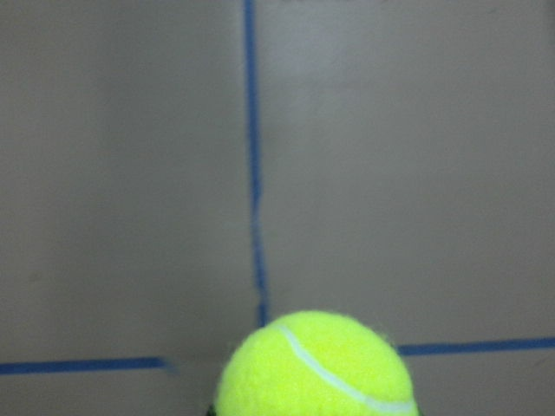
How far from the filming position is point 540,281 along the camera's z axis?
0.36 metres

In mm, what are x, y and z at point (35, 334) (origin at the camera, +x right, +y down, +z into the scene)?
(-207, 109, 340)

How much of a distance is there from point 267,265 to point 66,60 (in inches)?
9.92

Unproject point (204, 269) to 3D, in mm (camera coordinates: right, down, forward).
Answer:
(-65, 56, 352)

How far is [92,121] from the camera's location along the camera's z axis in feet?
1.15

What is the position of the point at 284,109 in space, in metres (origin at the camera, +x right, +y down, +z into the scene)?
(0.006, -0.087, 0.361)

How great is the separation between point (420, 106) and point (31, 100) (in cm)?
34.4

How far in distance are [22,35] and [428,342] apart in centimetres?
44.9

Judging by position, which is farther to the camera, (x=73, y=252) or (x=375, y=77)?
(x=375, y=77)

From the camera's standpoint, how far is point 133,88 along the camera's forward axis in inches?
13.97

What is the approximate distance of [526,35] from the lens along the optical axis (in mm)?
370

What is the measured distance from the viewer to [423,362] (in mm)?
357

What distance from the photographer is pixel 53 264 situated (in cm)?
34.3

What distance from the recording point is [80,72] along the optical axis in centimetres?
35.1

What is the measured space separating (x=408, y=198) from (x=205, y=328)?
0.699ft

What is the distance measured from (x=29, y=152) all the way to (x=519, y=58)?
1.470 ft

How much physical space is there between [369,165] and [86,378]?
30.8 cm

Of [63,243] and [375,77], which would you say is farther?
[375,77]

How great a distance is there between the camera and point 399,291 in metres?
0.36

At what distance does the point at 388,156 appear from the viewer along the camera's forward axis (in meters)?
0.36
